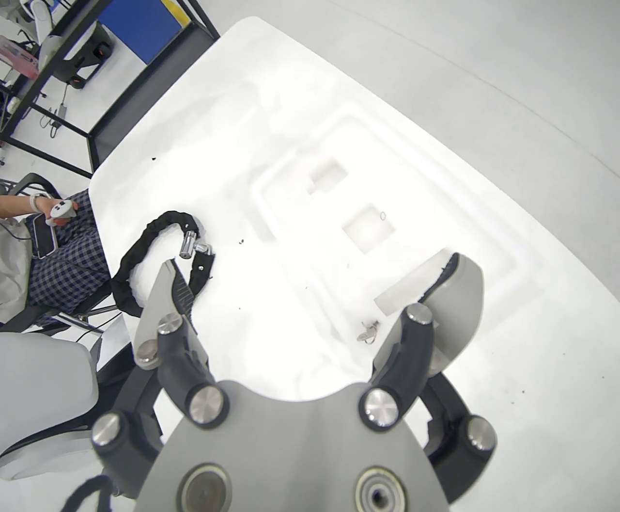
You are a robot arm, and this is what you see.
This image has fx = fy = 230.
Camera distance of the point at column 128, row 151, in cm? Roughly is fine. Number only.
54
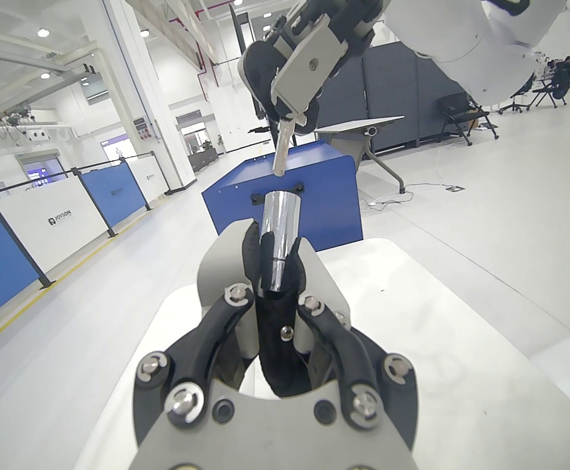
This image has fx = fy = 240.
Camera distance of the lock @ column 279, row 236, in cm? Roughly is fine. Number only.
12
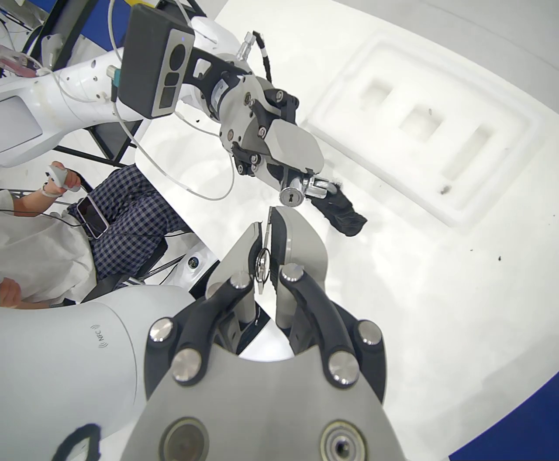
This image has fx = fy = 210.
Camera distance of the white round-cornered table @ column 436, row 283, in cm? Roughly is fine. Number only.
34
